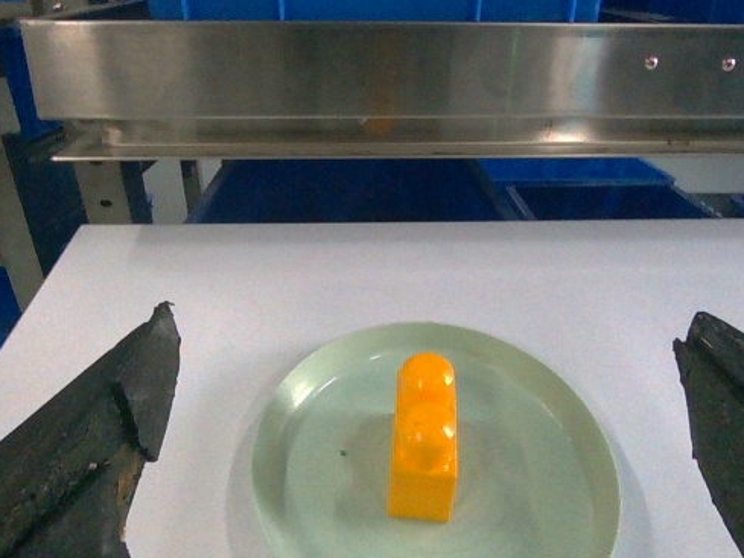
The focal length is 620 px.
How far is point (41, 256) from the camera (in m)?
0.660
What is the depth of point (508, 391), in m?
0.360
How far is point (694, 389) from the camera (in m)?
0.096
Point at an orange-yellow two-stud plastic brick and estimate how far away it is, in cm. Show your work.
Location: (426, 438)
Opposite edges: (420, 519), (434, 354)
Size in the image = sqrt((434 - 420)^2 + (519 - 354)^2) = 166 px
Real size: about 7.8 cm
Depth = focal length * real size / size in the image = 620 * 7.8 / 166 = 29.1 cm
